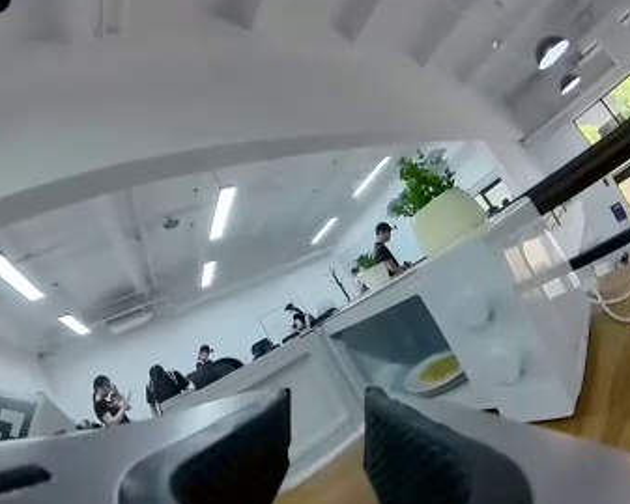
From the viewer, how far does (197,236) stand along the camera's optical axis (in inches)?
172.30

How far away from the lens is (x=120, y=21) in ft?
4.729

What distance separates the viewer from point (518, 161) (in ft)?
14.514

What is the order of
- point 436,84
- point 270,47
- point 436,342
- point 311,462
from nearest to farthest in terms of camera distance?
point 311,462 < point 436,342 < point 270,47 < point 436,84

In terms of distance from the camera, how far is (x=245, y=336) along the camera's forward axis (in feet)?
17.939

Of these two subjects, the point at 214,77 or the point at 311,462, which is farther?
the point at 214,77

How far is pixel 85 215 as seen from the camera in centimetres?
283.1

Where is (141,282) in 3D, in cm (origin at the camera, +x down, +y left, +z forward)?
(55.7, 316.1, 470.0)

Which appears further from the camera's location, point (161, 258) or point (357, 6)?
point (161, 258)

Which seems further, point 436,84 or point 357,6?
point 436,84

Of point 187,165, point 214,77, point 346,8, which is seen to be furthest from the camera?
point 346,8

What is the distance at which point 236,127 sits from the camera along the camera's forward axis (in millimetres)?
1671

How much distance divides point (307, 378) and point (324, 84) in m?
2.511

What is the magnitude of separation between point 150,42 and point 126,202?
2.018 metres

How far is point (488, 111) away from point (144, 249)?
253.63 inches

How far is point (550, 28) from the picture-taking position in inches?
120.30

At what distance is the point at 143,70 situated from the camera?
152.6 cm

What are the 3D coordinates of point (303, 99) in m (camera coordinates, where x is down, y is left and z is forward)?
(-1.220, 0.097, 2.100)

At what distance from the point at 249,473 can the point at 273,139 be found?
1.903 meters

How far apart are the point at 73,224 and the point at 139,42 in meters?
2.353

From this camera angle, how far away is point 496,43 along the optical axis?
10.964 ft

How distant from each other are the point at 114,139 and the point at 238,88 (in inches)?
37.19

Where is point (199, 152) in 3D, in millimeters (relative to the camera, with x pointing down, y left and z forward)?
(-567, 661, 1501)
